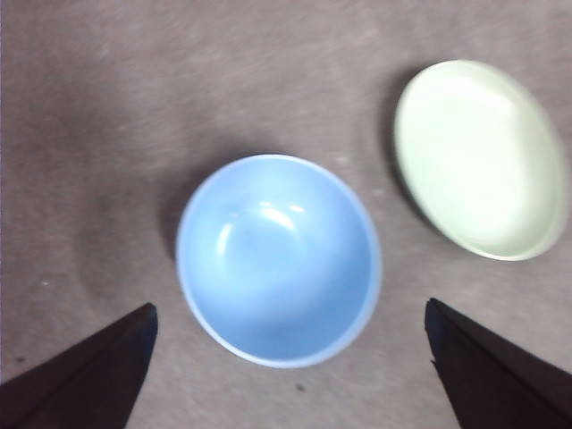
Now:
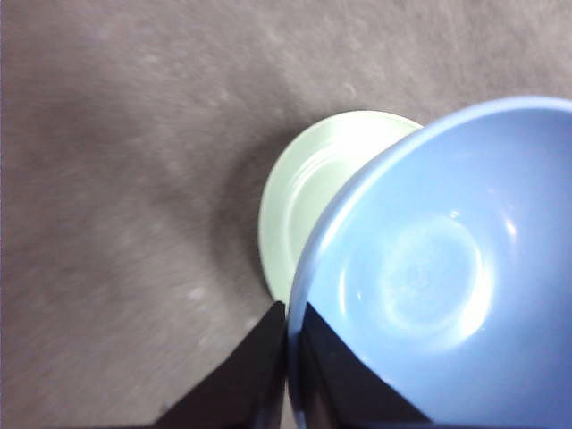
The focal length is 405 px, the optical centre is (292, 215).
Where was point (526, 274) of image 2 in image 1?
out of view
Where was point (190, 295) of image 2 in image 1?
[341, 159]
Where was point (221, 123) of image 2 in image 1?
[373, 50]
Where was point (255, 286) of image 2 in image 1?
[384, 168]
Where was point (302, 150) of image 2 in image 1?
[433, 79]
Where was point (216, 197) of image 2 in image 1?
[365, 99]
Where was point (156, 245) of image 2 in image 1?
[322, 119]
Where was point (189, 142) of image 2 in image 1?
[351, 57]
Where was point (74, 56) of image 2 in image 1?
out of view
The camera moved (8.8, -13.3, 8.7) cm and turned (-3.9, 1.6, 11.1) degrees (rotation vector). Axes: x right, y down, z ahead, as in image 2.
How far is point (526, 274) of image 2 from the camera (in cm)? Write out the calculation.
In image 1: out of view, so can't triangulate
Estimated depth ≈ 16.1 cm
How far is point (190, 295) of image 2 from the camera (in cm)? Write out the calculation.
In image 1: (341, 159)
Lens distortion: small
Without the rotation = (341, 159) rotated by (3.9, -1.6, -11.1) degrees = (316, 124)
Shift in y = 124 - 295 = -171 px
Pixels from centre = 124 - 215 = -91 px
Depth = (focal length × move down - pixels from centre × move ahead) / shift = (405 × (-13.3) - (-91) × 8.7) / (-171) = (-5386.5 - (-791.7)) / (-171) = -4594.8 / (-171) = 26.9 cm
